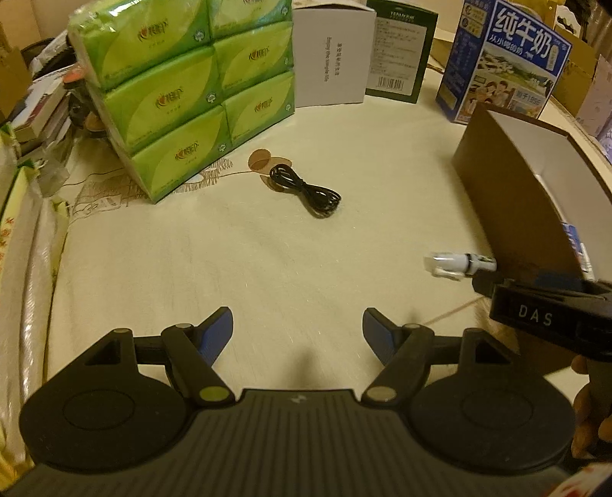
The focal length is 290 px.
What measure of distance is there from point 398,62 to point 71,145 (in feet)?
2.070

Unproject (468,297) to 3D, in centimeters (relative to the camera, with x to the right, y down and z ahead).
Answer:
(18.8, 6.0, 27.1)

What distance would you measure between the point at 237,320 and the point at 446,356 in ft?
0.681

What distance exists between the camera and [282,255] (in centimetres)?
29.7

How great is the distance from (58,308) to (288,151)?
374 mm

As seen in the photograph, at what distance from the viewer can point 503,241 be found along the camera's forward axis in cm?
27.8

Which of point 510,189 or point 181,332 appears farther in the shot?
point 510,189

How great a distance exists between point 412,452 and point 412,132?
47.8 centimetres

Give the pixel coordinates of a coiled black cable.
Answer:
(306, 189)

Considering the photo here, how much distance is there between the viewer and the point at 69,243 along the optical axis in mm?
297

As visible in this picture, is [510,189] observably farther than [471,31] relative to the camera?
No

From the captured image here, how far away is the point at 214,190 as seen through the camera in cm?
34.4

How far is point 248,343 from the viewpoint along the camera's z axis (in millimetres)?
246

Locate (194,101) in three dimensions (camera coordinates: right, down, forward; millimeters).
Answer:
(-118, -162, 283)

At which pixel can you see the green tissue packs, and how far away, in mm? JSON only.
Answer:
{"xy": [184, 88], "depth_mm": 262}

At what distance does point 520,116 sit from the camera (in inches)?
11.97

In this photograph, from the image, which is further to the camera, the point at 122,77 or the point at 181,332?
the point at 122,77

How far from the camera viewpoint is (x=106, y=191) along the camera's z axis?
1.128 feet

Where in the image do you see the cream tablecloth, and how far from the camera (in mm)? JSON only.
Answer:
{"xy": [268, 268], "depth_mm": 289}

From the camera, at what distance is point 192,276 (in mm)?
281
